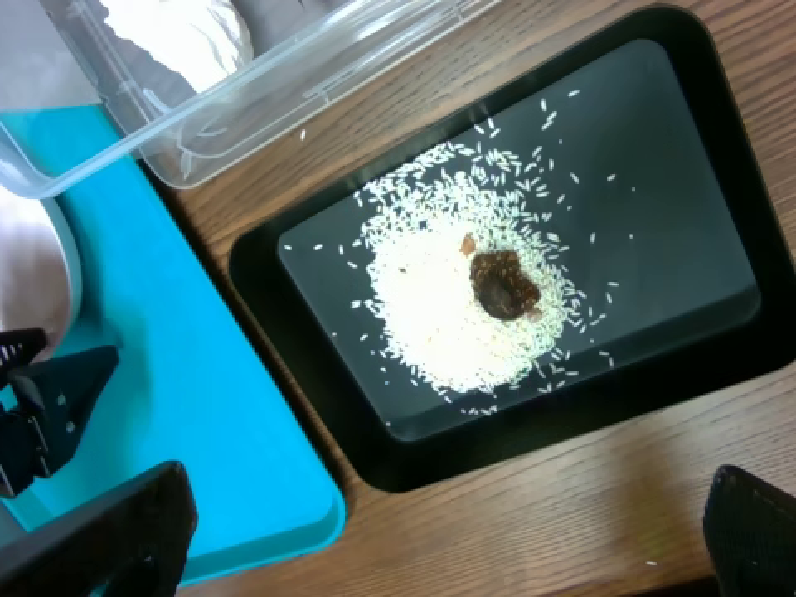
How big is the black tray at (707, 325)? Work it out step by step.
Real span ~ 28.2 cm
Edge pixels: (317, 408), (755, 162)
Span in pixels = sqrt((755 - 317)**2 + (408 - 162)**2) = 502 px
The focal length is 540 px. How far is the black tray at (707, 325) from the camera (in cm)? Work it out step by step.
Depth = focal length * real span / span in pixels = 540 * 28.2 / 502 = 30.3 cm
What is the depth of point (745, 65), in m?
0.260
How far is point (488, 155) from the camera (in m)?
0.295
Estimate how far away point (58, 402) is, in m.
0.317
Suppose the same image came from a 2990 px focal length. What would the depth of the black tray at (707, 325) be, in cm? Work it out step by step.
Depth = focal length * real span / span in pixels = 2990 * 28.2 / 502 = 168.0 cm
